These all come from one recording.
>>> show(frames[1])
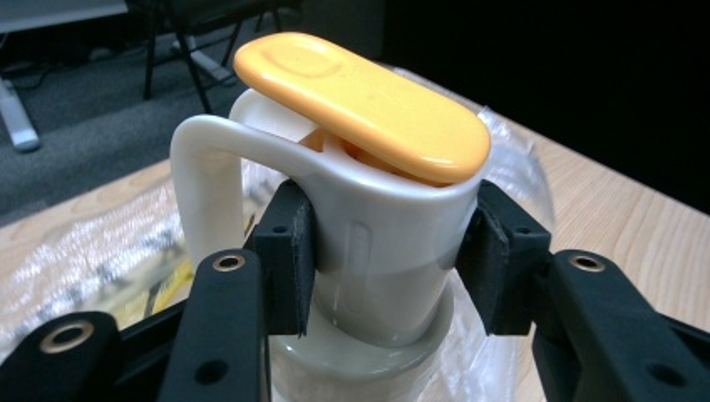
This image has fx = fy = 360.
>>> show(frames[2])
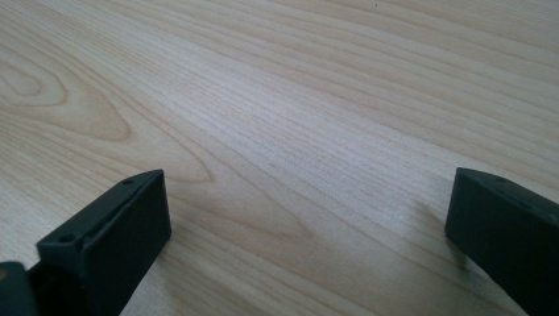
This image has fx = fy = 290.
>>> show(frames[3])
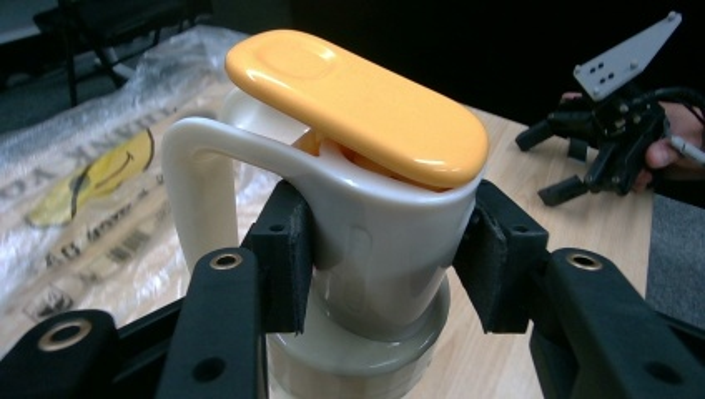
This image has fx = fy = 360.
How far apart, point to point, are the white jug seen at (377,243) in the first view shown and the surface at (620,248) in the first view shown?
around 0.332 m
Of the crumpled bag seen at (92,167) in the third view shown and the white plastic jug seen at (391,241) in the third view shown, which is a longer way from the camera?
the crumpled bag
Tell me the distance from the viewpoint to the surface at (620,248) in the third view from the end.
around 0.318 m
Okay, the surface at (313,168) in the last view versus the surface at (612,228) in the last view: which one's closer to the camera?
the surface at (313,168) in the last view
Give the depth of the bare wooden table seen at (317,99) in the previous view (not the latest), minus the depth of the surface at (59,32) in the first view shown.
-1.475 m
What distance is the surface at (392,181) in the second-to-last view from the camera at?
around 0.103 m
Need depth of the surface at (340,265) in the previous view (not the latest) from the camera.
around 0.091 m
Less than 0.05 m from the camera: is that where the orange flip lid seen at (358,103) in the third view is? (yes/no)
no
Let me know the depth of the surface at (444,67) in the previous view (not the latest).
around 0.127 m
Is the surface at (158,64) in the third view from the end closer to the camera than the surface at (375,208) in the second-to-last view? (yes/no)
no
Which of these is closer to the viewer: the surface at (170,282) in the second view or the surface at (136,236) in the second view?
the surface at (136,236) in the second view
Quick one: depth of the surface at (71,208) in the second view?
around 0.100 m
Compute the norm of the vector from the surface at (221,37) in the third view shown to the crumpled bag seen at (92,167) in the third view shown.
around 0.165 m
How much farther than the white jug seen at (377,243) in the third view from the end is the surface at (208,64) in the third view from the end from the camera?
around 1.597 m
